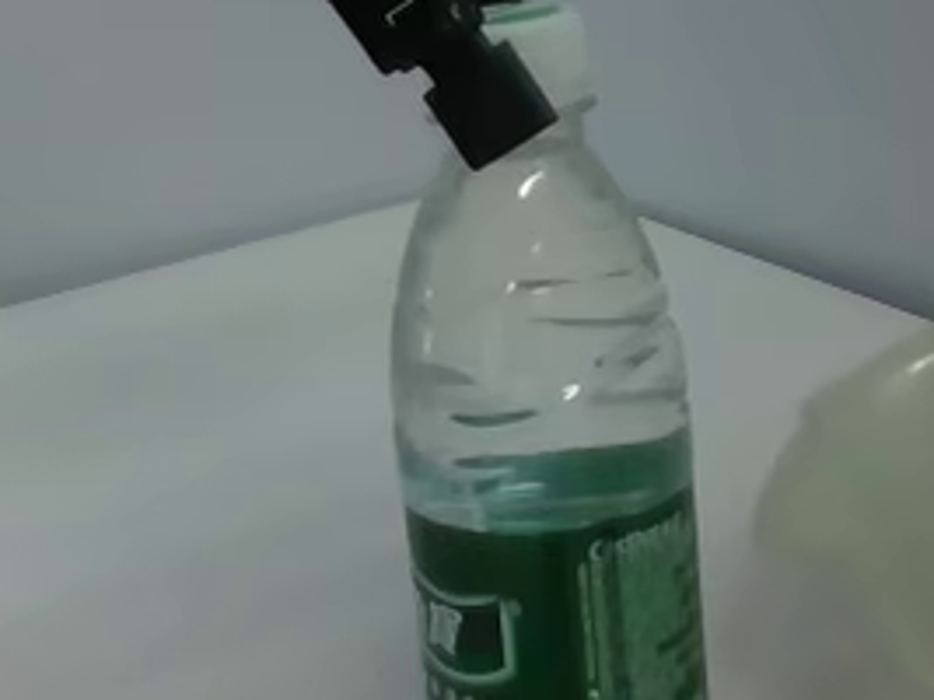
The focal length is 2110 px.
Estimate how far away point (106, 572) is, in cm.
61.4
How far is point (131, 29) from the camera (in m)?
0.875
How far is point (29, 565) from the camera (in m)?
0.626
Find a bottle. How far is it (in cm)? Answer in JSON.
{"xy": [533, 344], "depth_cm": 39.8}
